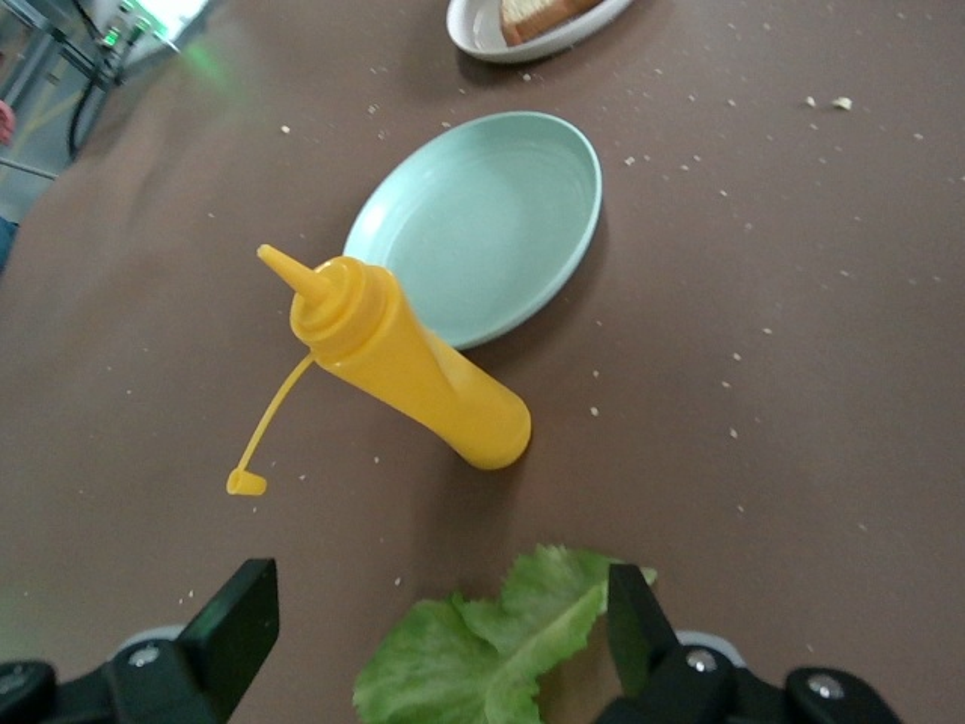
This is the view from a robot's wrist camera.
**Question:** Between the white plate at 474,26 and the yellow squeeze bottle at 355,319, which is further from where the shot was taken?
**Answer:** The white plate.

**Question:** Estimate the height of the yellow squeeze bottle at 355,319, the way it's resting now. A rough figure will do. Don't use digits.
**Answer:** One hundred sixty-four millimetres.

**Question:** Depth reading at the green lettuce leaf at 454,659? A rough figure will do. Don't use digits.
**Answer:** Two hundred seventy-five millimetres.

